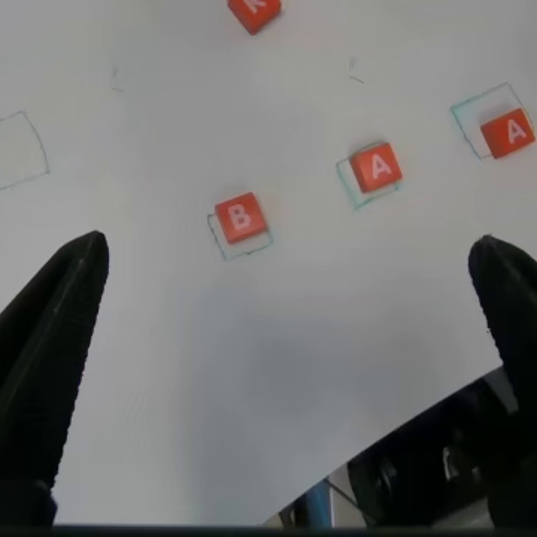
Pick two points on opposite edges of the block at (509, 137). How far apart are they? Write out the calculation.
Actual span ~ 2.8 cm
Opposite edges: (501, 117), (515, 150)
Span in pixels = sqrt((515 - 501)**2 + (150 - 117)**2) = 36 px
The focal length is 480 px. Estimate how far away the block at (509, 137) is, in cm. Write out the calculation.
Depth = focal length * actual span / span in pixels = 480 * 2.8 / 36 = 37.3 cm
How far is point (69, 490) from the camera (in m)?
0.354
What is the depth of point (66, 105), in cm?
36.0
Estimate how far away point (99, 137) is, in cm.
36.2
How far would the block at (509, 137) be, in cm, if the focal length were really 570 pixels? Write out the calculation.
Depth = focal length * actual span / span in pixels = 570 * 2.8 / 36 = 44.3 cm
